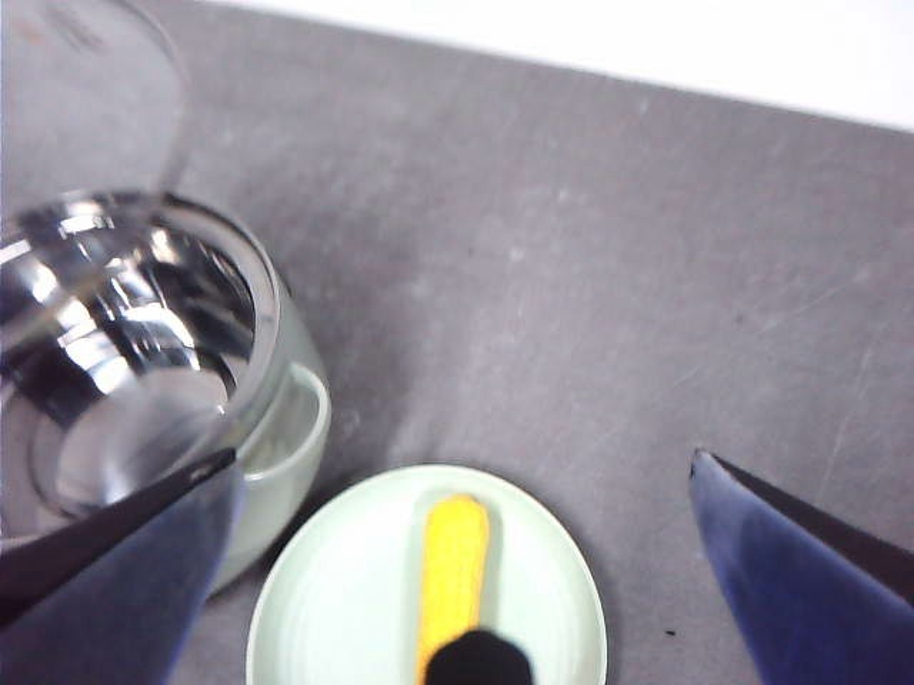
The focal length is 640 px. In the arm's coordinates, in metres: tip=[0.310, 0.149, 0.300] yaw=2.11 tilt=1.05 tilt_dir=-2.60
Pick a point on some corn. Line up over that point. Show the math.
Corn: pixel (453, 564)
Spot straight below the gripper: below the picture
Error right in the picture ≈ -0.006 m
Error up in the picture ≈ 0.068 m
Picture right, in the arm's axes = (cos(yaw), sin(yaw)) = (cos(2.11), sin(2.11)) = (-0.513, 0.858)
Picture up, in the arm's axes = (-sin(yaw), cos(yaw)) = (-0.858, -0.513)
Move = error right · picture right + error up · picture up = -0.006 · (-0.513, 0.858) + 0.068 · (-0.858, -0.513) = (-0.055, -0.040) m
Target = tip + move = (0.310, 0.149) + (-0.055, -0.040) = (0.255, 0.109) m
Distance to move = √((-0.055)² + (-0.040)²) = 0.068 m
Already lined up (within 0.02 m)? 0.068 ≥ 0.02, so no
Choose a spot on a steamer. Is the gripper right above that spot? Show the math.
Steamer: pixel (279, 414)
Spot straight below the gripper: below the picture
Error right in the picture ≈ -0.099 m
Error up in the picture ≈ 0.119 m
Picture right, in the arm's axes = (cos(yaw), sin(yaw)) = (cos(2.11), sin(2.11)) = (-0.513, 0.858)
Picture up, in the arm's axes = (-sin(yaw), cos(yaw)) = (-0.858, -0.513)
Move = error right · picture right + error up · picture up = -0.099 · (-0.513, 0.858) + 0.119 · (-0.858, -0.513) = (-0.051, -0.146) m
Target = tip + move = (0.310, 0.149) + (-0.051, -0.146) = (0.259, 0.003) m
Distance to move = √((-0.051)² + (-0.146)²) = 0.155 m
Lined up (within 0.02 m)? 0.155 ≥ 0.02, so no
